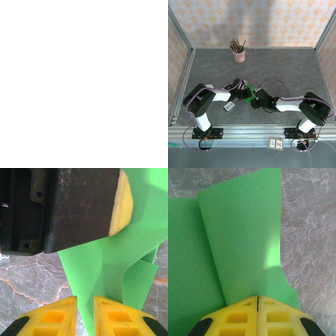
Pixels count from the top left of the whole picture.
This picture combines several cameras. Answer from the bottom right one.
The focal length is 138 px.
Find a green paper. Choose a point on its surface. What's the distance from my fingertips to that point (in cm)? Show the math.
Where the fingertips would meet: at (259, 303), depth: about 9.4 cm
Green paper: at (241, 231), depth: about 7.7 cm
Forward = object depth - fingertip depth = 7.7 - 9.4 = -1.7 cm
Right of the fingertips: about -1.0 cm
Down from the fingertips: about -4.6 cm
Distance = sqrt(forward^2 + right^2 + down^2) = sqrt((-1.7)^2 + (-1.0)^2 + (-4.6)^2) = 5.0 cm
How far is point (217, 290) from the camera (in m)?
0.08
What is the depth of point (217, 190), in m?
0.07
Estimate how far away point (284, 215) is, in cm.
10.5
